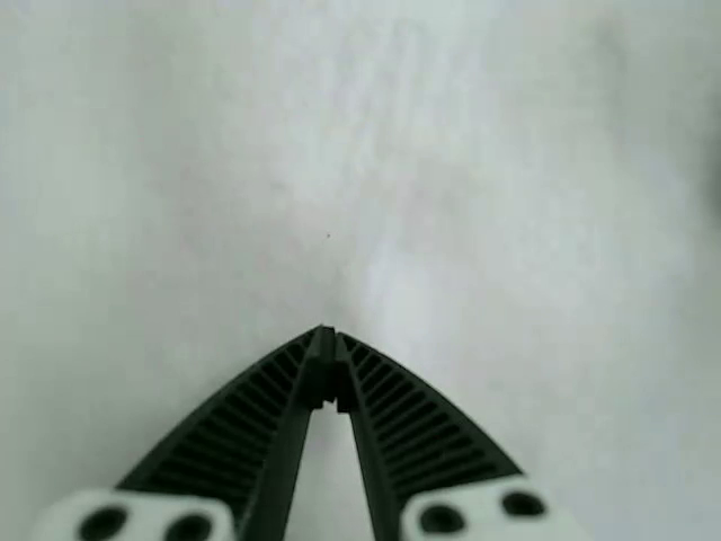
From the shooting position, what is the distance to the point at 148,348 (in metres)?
0.156

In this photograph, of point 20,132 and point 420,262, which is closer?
point 420,262

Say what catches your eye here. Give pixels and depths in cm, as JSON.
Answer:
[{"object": "bare white table", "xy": [361, 135], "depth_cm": 14.8}]

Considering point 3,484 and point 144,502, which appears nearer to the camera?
point 144,502

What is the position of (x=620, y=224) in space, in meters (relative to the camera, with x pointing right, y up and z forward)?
(0.067, 0.012, 0.133)

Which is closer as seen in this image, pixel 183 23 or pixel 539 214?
pixel 539 214

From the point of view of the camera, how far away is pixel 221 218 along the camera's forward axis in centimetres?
15.5

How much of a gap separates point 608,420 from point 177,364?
0.122m

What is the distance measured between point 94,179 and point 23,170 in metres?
0.027

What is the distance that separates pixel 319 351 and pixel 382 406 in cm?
2.3

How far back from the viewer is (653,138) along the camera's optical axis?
132mm

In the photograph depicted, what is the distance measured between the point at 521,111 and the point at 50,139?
0.148 metres

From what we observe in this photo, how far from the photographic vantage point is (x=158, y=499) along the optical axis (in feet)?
0.242

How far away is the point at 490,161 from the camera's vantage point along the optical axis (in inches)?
5.51

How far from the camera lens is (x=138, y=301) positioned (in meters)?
0.158

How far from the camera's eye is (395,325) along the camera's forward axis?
0.142m

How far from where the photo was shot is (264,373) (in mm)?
107

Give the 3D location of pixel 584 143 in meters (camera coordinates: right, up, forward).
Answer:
(0.059, 0.034, 0.136)
